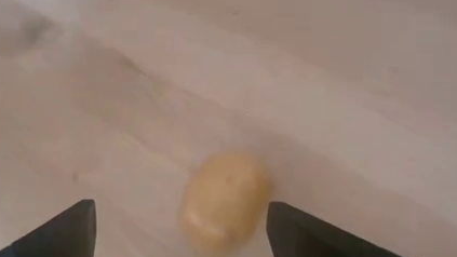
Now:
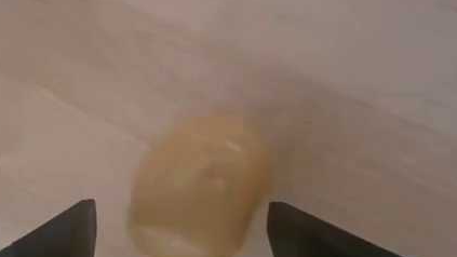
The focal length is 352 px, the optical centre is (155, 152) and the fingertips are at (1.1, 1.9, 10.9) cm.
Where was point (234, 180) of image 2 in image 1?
[244, 194]
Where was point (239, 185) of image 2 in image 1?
[246, 197]
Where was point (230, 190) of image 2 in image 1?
[241, 200]
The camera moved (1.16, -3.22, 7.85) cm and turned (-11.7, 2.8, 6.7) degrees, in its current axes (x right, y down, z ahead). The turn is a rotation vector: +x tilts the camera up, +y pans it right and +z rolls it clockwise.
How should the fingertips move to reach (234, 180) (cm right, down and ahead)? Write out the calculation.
Same point in image 1: (244, 194)
Lens distortion: small
Corrected for the turn = (244, 194) rotated by (11.7, -2.8, -6.7) degrees = (226, 112)
Disparity in y = 112 - 180 = -68 px
Pixels from centre = 112 - 152 = -40 px
Depth = (focal length * move down - pixels from centre * move ahead) / disparity = (352 * (-3.22) - (-40) * 7.85) / (-68) = (-1133.44 - (-314)) / (-68) = -819.44 / (-68) = 12.1 cm
Right of the camera = (x - centre x) * depth / focal length = (234 - 155) * 12.1 / 352 = 2.7 cm
Down from the camera = (y - centre y) * depth / focal length = (180 - 152) * 12.1 / 352 = 1.0 cm
From the fingertips = (right, down, depth) - fingertips = (2.7, 1.0, 12.1) - (1.1, 1.9, 10.9) = (1.6, -0.9, 1.2) cm
Is that point where the fingertips would close? maybe
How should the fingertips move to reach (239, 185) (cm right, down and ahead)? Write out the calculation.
Same point in image 1: (246, 197)
Lens distortion: small
Corrected for the turn = (246, 197) rotated by (11.7, -2.8, -6.7) degrees = (228, 115)
Disparity in y = 115 - 185 = -70 px
Pixels from centre = 115 - 152 = -37 px
Depth = (focal length * move down - pixels from centre * move ahead) / disparity = (352 * (-3.22) - (-37) * 7.85) / (-70) = (-1133.44 - (-290.45)) / (-70) = -842.99 / (-70) = 12.0 cm
Right of the camera = (x - centre x) * depth / focal length = (239 - 155) * 12.0 / 352 = 2.9 cm
Down from the camera = (y - centre y) * depth / focal length = (185 - 152) * 12.0 / 352 = 1.1 cm
From the fingertips = (right, down, depth) - fingertips = (2.9, 1.1, 12.0) - (1.1, 1.9, 10.9) = (1.8, -0.8, 1.1) cm
Is that point where the fingertips would close? maybe
